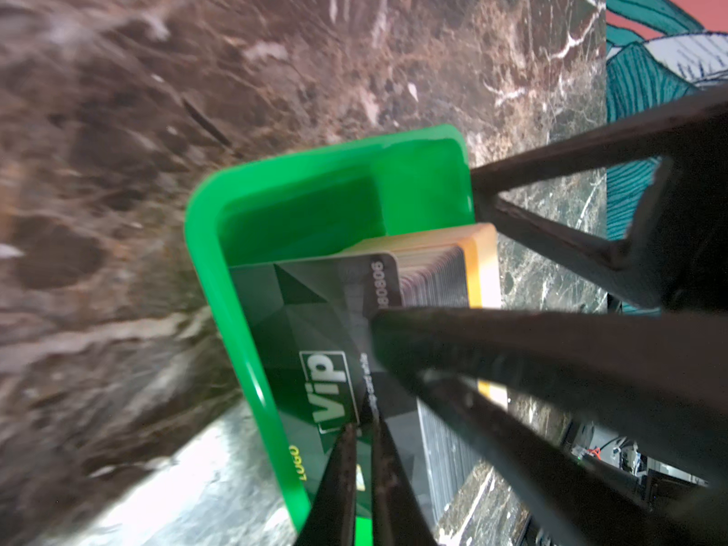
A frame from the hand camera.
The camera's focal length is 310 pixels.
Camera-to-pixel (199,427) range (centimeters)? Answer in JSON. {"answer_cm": 9.8}
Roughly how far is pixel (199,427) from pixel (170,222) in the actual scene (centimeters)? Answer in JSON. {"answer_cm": 6.0}
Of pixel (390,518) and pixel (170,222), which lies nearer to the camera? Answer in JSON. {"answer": "pixel (390,518)"}
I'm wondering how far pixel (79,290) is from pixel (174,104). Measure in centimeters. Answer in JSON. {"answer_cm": 5.2}
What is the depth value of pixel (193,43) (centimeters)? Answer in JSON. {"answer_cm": 8.5}
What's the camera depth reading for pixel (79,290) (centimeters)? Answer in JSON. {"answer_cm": 7.5}
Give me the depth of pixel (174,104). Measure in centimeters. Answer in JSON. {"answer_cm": 8.4}
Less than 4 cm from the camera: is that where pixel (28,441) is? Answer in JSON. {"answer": false}
